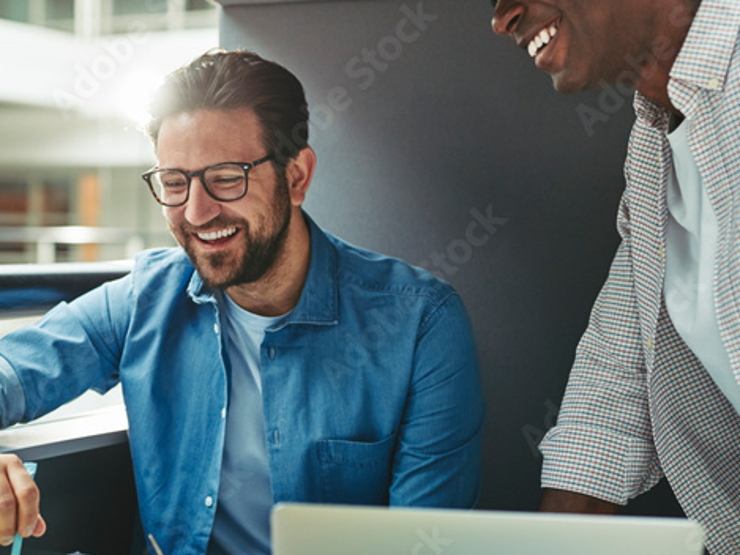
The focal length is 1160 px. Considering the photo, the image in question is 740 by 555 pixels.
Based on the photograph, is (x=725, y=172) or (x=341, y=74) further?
(x=341, y=74)

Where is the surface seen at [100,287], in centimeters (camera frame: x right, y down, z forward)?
(-47, 2, 198)

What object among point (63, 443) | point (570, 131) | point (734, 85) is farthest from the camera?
point (570, 131)

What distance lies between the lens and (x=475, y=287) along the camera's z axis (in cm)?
226

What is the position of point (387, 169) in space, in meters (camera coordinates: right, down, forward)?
(0.03, -0.21, 2.32)

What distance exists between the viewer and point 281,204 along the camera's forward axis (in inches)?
75.8

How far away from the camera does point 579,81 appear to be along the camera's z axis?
1594 mm

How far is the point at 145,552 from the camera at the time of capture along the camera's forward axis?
1.91 meters

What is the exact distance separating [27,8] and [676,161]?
617 inches

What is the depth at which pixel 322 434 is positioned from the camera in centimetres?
182

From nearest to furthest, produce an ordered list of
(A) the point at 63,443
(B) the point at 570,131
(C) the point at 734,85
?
(C) the point at 734,85, (A) the point at 63,443, (B) the point at 570,131

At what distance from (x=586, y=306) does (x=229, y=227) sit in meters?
0.71

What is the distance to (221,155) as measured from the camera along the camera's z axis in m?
1.86

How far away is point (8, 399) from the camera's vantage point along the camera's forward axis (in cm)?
175

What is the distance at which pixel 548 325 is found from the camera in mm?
2204

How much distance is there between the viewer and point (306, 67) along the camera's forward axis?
2336 millimetres

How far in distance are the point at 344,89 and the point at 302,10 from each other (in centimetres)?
18

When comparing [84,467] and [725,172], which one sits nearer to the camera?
[725,172]

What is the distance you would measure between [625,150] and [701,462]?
660mm

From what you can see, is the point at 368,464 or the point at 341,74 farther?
the point at 341,74

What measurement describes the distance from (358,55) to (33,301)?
2.65 ft

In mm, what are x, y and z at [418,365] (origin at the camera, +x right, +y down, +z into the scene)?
(76, 140, 1849)

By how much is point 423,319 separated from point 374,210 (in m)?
0.52
